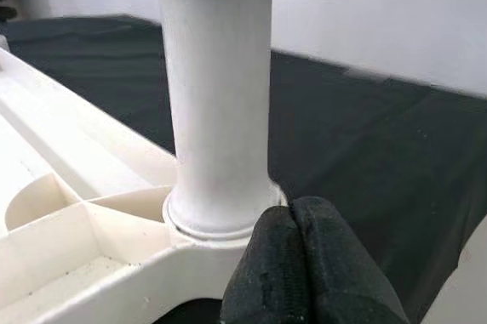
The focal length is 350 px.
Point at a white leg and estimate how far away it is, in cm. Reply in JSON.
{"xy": [214, 17], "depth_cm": 12.2}
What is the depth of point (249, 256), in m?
0.072
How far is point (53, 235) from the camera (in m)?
0.182
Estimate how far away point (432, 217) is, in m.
0.252
